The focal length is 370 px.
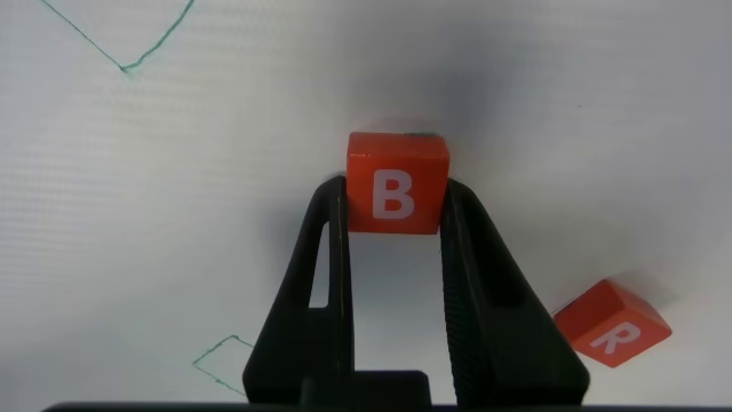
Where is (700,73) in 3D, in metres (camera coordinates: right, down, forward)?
(0.099, -0.038, 0.106)

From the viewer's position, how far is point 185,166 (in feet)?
0.416

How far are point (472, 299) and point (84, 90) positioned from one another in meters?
0.127

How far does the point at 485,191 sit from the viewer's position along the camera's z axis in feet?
0.425

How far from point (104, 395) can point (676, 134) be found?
293 mm

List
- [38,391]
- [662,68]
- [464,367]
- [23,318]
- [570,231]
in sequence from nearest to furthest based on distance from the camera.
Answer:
[464,367] < [662,68] < [570,231] < [23,318] < [38,391]

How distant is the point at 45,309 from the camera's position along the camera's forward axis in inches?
6.65

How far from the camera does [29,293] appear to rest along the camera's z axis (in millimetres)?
163

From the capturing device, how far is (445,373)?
0.190m

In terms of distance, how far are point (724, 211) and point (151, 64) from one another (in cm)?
19.9

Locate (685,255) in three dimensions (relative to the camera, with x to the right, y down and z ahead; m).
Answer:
(0.128, 0.020, 0.143)

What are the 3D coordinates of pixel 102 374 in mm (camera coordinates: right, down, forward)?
(-139, 92, 197)

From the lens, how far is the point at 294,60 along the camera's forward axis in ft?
0.350

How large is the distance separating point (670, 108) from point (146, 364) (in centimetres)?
24.8

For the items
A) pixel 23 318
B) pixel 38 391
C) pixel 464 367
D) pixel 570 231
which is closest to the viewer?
pixel 464 367

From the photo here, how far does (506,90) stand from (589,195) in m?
0.052

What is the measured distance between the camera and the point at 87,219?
140 mm

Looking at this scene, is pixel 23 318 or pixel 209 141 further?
pixel 23 318

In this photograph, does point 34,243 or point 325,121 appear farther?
point 34,243

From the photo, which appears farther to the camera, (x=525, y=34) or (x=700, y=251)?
(x=700, y=251)

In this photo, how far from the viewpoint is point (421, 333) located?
0.566 feet

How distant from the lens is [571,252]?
0.471 feet
